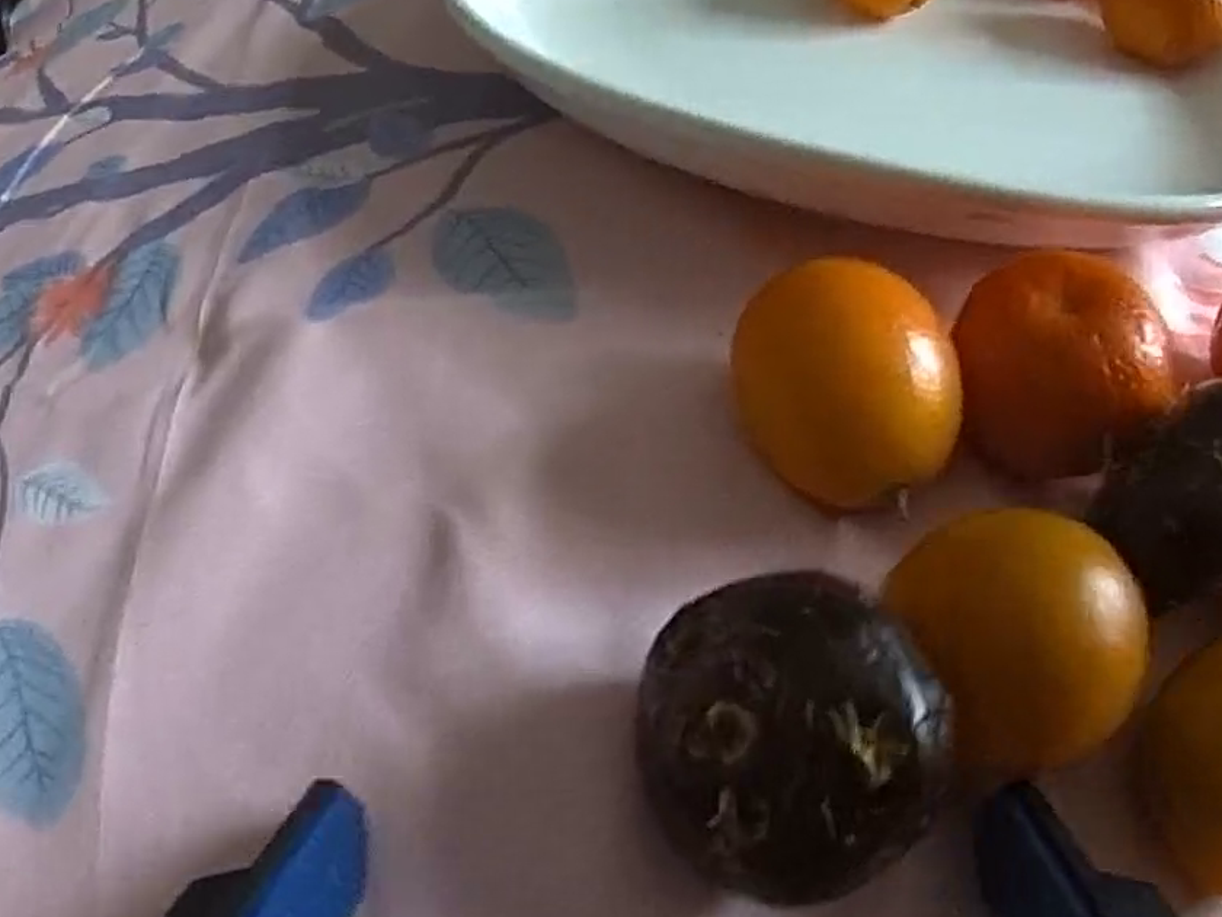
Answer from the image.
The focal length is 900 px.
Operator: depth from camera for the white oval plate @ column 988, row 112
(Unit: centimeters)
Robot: 20.2 centimeters.
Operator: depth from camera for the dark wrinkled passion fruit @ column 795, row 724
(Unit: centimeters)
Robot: 9.3 centimeters.
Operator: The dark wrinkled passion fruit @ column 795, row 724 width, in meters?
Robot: 0.036 meters.
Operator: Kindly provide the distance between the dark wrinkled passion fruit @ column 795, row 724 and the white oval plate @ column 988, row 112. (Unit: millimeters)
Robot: 184 millimeters.
